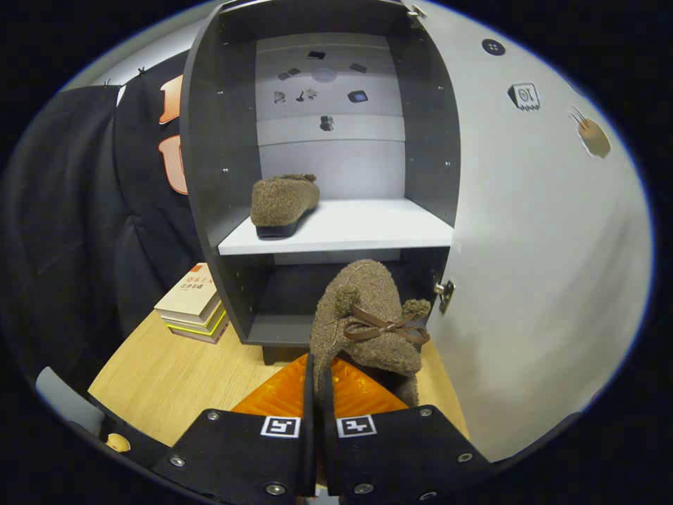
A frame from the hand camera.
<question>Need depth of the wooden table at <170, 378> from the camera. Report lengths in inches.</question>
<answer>13.2 inches</answer>
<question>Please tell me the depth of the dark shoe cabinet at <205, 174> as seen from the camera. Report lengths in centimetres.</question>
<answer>24.4 centimetres</answer>
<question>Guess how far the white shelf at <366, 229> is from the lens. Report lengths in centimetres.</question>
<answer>31.1 centimetres</answer>
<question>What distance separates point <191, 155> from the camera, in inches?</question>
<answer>8.2 inches</answer>
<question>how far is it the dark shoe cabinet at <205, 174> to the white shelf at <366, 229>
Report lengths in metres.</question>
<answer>0.231 metres</answer>
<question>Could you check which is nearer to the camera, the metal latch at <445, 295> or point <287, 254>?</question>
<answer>the metal latch at <445, 295></answer>
